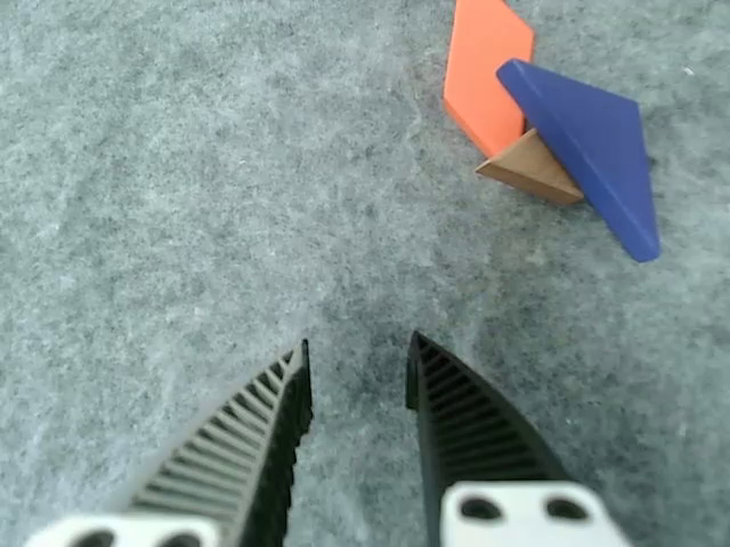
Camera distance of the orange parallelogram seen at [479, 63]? about 15.5cm
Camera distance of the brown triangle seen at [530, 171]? about 14.3cm
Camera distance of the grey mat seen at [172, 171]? about 16.0cm
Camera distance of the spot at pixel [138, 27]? about 16.7cm
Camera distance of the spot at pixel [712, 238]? about 14.3cm
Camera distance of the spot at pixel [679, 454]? about 13.6cm
